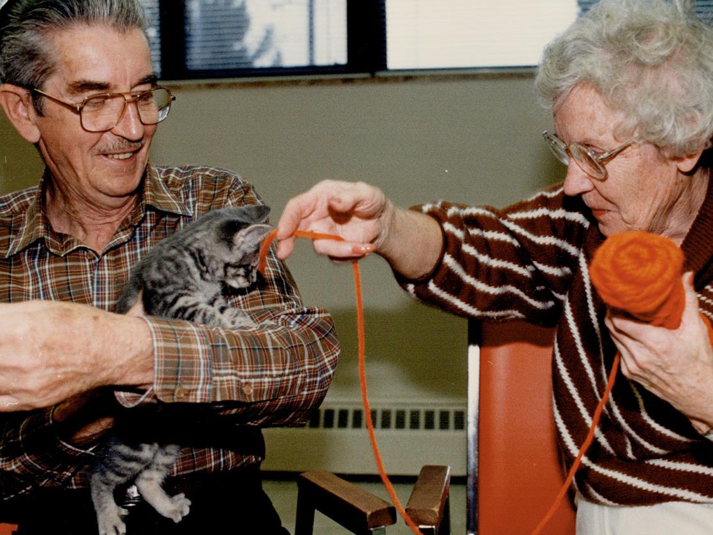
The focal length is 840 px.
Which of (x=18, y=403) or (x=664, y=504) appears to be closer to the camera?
(x=18, y=403)

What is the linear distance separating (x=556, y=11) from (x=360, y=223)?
7.31ft

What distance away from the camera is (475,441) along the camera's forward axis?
170 cm

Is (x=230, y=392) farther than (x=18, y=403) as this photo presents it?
Yes

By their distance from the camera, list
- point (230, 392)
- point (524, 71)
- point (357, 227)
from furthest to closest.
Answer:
point (524, 71) → point (357, 227) → point (230, 392)

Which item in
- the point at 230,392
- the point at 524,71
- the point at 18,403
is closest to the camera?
the point at 18,403

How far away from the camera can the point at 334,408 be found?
135 inches

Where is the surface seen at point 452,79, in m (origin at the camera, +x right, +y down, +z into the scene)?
(0.38, -0.74, 3.31)

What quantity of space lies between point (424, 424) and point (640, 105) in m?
2.22

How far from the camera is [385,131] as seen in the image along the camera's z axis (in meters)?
3.36

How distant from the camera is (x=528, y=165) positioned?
328cm

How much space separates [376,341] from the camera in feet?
11.2

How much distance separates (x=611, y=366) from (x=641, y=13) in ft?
1.98

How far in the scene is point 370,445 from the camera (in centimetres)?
338

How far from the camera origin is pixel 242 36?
3.45 meters

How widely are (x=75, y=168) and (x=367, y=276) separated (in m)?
2.01

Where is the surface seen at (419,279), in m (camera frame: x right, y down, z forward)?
(0.12, 0.02, 1.57)

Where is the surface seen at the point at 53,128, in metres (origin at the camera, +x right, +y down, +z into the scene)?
(-0.51, -0.23, 1.43)

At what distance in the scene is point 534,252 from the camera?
1623mm

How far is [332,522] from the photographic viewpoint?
3045 mm

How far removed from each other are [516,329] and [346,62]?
198cm

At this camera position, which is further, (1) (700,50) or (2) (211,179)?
(2) (211,179)

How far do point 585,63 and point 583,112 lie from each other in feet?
0.26
